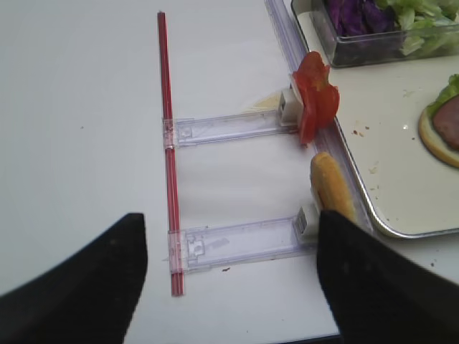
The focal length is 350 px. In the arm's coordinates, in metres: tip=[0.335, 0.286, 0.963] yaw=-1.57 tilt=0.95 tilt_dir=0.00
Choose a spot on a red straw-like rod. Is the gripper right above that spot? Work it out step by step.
Red straw-like rod: pixel (171, 173)
Where the gripper would land: (231, 324)
Offset right in the picture: about -0.062 m
Offset up in the picture: about 0.145 m
Picture right, in the arm's axes = (cos(yaw), sin(yaw)) = (cos(-1.57), sin(-1.57)) = (0.001, -1.000)
Picture up, in the arm's axes = (-sin(yaw), cos(yaw)) = (1.000, 0.001)
Move = offset right * picture right + offset up * picture up = -0.062 * (0.001, -1.000) + 0.145 * (1.000, 0.001) = (0.145, 0.062) m
New position = tip + move = (0.335, 0.286) + (0.145, 0.062) = (0.480, 0.348) m
Length of the move = sqrt(0.145^2 + 0.062^2) = 0.158 m
Lined up (within 0.02 m)? 0.158 >= 0.02, so no
